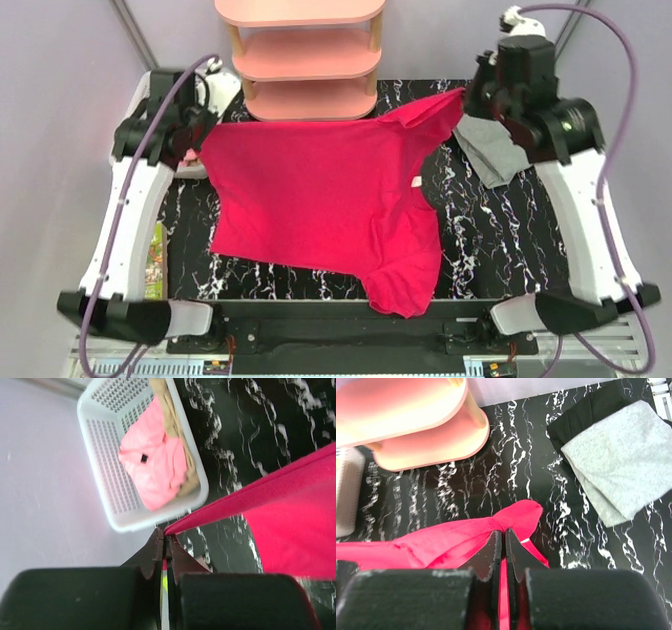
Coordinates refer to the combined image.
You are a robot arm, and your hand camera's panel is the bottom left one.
[request] Is the distance from the camera to the spot at pixel (x=145, y=558) smaller than the distance from the camera to the white basket at pixel (x=113, y=478)? (Y/N)
[reply] Y
[request] Checking: how far is the spot at pixel (x=204, y=462) from my camera right now (centimeters)? Reply in plain English.
[reply] In this image, the depth of the spot at pixel (x=204, y=462) is roughly 45.1 cm.
[request] Depth to the spot at pixel (x=106, y=447), please. In centimeters, please. Reply in plain English.
[reply] The spot at pixel (x=106, y=447) appears at a camera distance of 52.2 cm.
[request] What's the distance to the spot at pixel (x=131, y=419) from the camera position (centimeters)? Reply in plain English.
[reply] Seen from the camera, the spot at pixel (x=131, y=419) lies at a depth of 53.7 cm.
